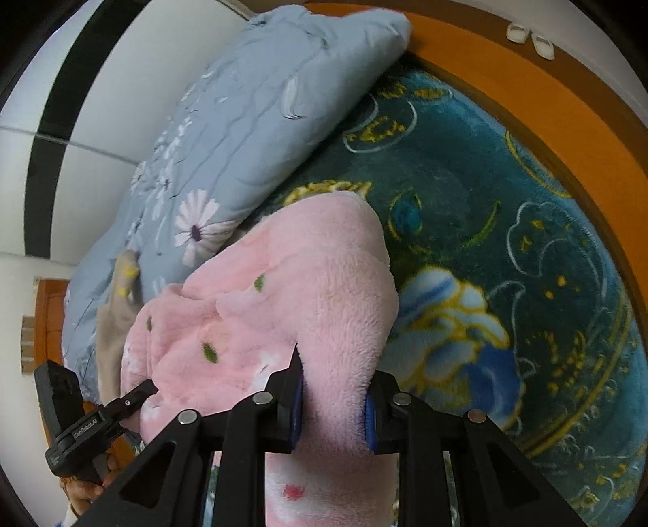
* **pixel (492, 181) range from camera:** 185 mm.
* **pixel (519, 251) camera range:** 169 mm.
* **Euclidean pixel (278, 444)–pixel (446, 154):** 271 mm.
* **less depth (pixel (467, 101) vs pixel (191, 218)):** Pixel (467, 101).
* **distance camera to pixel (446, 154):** 212 mm.
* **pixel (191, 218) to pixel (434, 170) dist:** 370 mm.
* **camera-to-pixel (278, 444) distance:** 65 mm.
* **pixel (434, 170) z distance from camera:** 218 mm.
